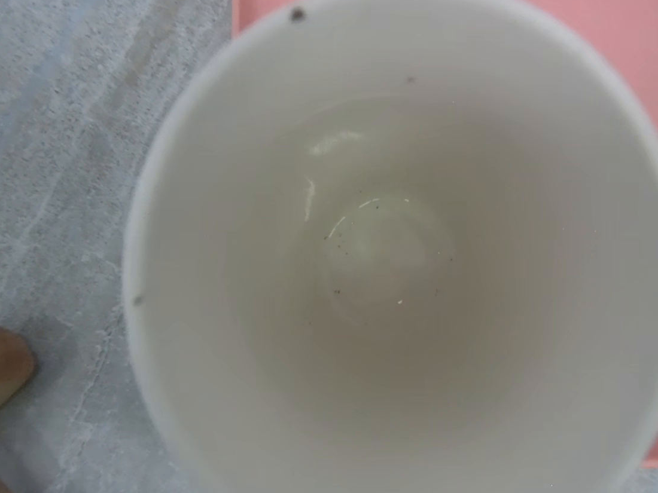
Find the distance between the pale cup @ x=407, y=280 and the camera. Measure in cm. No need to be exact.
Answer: 15 centimeters.
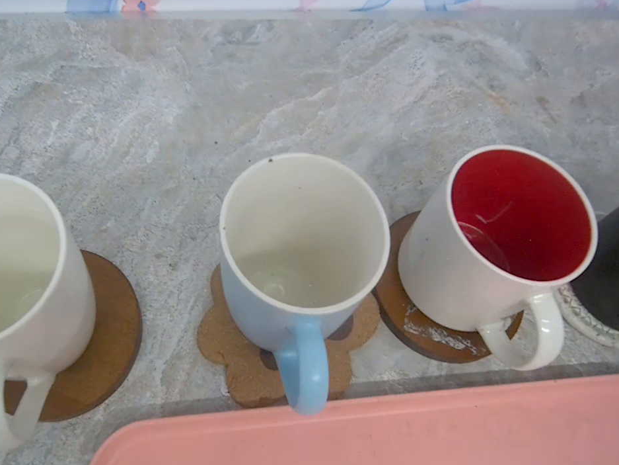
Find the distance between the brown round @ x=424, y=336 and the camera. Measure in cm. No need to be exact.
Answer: 30 centimeters.
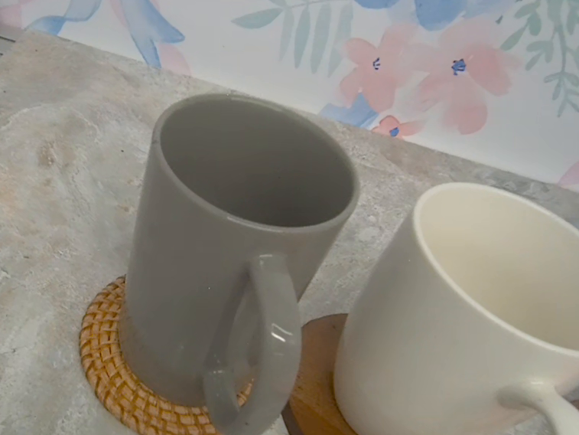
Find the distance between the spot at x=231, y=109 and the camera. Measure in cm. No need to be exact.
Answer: 22 centimeters.
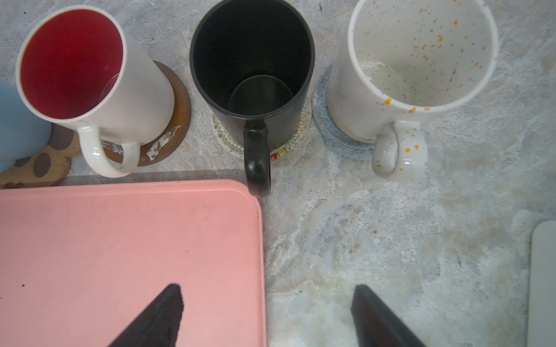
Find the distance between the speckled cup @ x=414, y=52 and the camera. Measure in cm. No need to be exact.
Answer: 20 centimeters.
